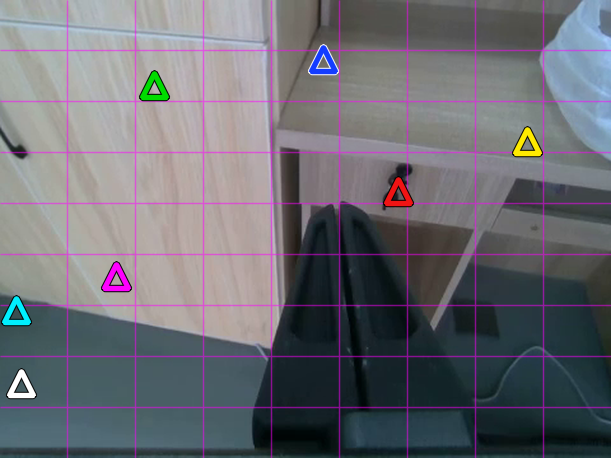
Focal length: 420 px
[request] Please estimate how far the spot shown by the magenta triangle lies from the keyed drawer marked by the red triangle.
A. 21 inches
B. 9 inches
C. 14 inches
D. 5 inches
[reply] A
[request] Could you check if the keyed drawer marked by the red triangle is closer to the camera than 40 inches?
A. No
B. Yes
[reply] B
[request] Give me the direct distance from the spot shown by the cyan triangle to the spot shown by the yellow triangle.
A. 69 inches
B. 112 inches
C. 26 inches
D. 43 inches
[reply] D
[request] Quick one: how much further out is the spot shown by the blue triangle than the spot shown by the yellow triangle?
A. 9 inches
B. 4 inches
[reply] B
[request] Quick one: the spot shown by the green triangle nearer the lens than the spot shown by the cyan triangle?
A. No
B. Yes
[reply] B
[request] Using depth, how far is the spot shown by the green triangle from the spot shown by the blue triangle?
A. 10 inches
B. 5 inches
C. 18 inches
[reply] A
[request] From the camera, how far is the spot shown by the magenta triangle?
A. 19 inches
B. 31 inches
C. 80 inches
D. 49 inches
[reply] B
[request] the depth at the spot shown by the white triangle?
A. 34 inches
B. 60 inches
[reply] A
